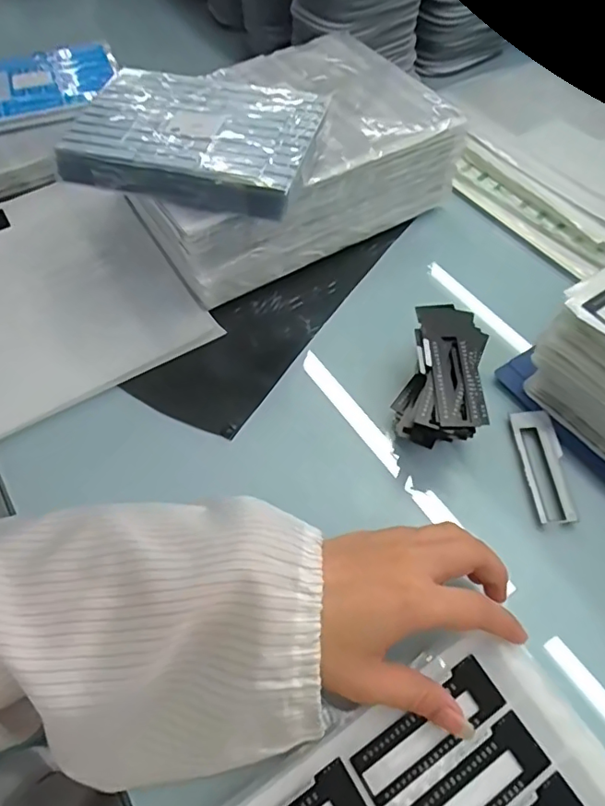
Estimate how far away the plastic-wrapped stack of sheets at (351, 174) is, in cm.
49.6
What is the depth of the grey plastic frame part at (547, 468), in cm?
38.4
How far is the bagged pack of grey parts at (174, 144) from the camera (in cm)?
41.6
